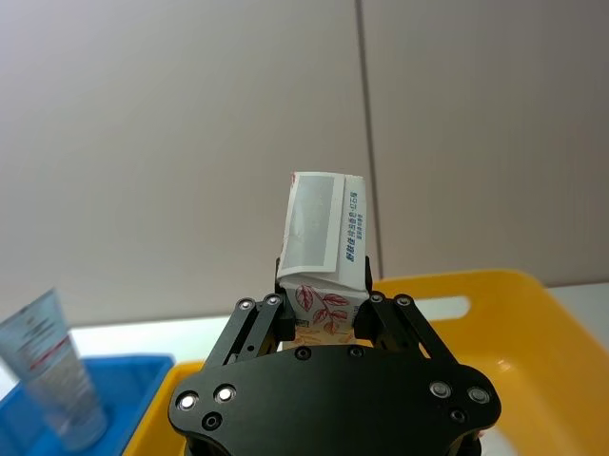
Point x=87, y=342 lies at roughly 55.0 centimeters from the camera.
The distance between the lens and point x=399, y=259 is 50.8 centimeters.
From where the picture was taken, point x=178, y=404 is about 10.5 centimeters away.
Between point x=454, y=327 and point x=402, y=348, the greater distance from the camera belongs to point x=454, y=327.
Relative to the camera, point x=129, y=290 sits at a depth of 54.7 centimeters.
